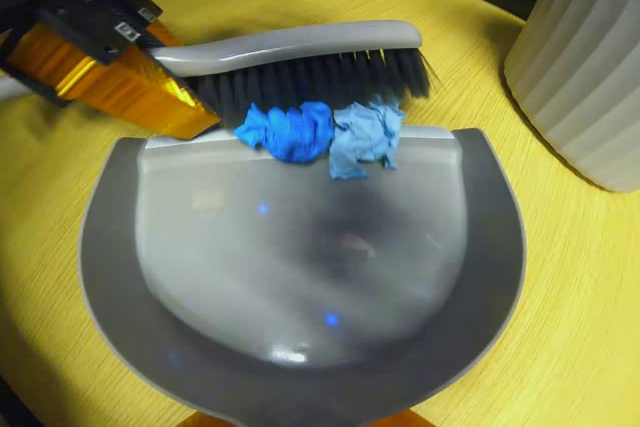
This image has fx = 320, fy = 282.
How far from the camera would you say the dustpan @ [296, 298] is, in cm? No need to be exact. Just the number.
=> 16
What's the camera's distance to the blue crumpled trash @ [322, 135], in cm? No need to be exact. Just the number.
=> 17
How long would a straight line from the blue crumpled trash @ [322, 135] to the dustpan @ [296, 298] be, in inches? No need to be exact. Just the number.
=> 4
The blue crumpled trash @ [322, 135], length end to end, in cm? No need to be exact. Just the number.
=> 5
